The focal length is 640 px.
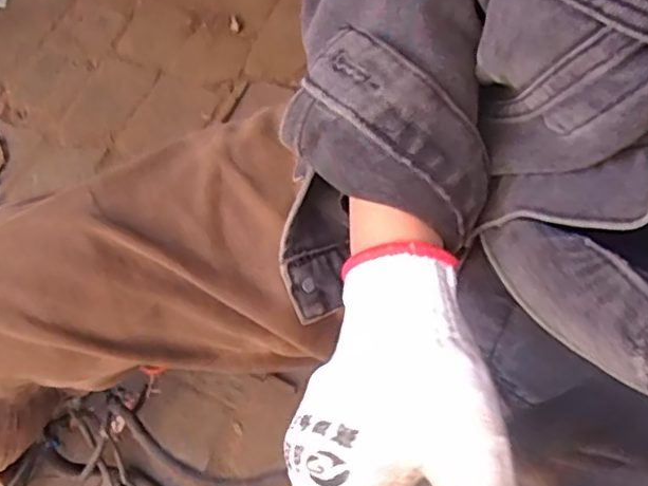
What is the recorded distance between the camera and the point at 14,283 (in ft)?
1.31

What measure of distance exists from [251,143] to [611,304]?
0.32m

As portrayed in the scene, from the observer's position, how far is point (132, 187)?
441mm

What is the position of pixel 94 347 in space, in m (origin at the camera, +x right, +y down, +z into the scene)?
(-0.159, 0.071, 0.430)

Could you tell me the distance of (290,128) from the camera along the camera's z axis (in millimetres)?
334

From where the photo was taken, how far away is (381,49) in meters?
0.31

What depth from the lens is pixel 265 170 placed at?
0.48m

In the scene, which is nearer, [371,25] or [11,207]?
[371,25]

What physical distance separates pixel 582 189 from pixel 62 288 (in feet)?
1.02

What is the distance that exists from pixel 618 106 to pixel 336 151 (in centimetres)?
12.3

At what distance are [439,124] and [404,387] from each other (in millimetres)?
124

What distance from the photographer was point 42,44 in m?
1.14

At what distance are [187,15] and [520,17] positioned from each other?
103.1cm

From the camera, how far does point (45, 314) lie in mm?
408

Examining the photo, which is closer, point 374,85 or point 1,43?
point 374,85

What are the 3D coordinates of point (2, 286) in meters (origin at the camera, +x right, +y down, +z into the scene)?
(-0.211, 0.029, 0.399)

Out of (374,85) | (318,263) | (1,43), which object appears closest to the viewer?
(374,85)

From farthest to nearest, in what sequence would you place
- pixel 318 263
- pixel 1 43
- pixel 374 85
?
pixel 1 43
pixel 318 263
pixel 374 85

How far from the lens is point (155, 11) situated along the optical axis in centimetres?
118.0

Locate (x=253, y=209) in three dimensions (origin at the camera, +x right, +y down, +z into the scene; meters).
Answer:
(-0.051, -0.024, 0.451)

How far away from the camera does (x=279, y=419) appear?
0.87m

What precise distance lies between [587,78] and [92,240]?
30.4 centimetres

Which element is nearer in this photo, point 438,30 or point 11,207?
point 438,30
